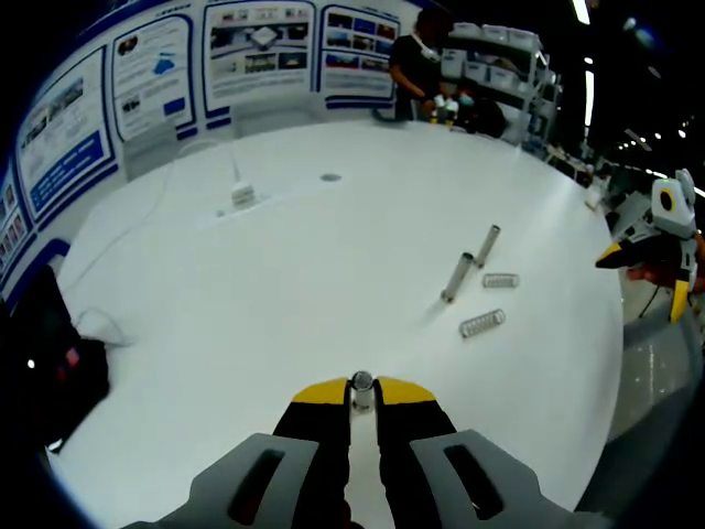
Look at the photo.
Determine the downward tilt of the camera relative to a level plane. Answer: approximately 44 degrees
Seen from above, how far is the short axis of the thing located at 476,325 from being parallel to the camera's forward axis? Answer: approximately 14 degrees
